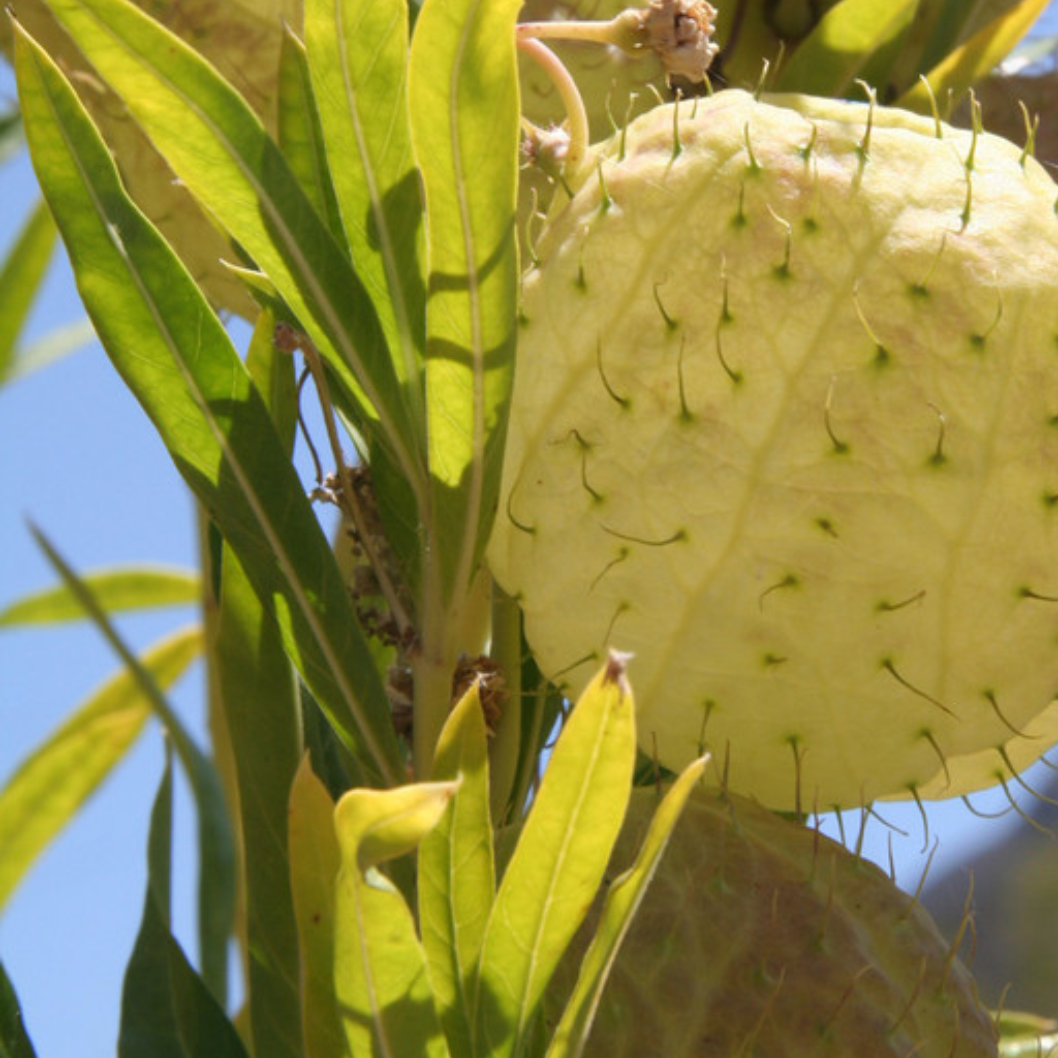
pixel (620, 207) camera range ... 24.4 centimetres.
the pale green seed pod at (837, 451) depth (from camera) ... 23.5 centimetres.
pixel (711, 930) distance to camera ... 25.1 centimetres.
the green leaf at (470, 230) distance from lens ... 25.0 centimetres.
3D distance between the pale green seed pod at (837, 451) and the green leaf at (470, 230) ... 3.7 centimetres.
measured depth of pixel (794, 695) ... 24.0 centimetres.
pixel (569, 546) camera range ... 24.3 centimetres.
